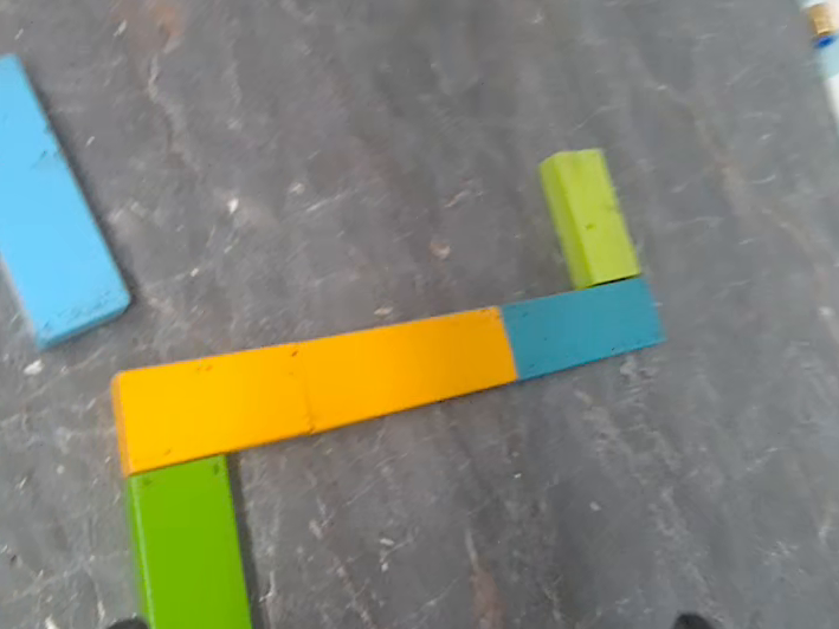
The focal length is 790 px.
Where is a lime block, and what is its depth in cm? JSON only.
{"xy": [588, 219], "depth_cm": 37.3}
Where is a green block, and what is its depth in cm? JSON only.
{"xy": [189, 576], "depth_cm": 23.9}
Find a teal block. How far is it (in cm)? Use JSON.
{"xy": [580, 325], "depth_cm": 34.8}
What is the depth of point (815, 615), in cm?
38.3
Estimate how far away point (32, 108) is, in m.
0.261
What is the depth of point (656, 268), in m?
0.407
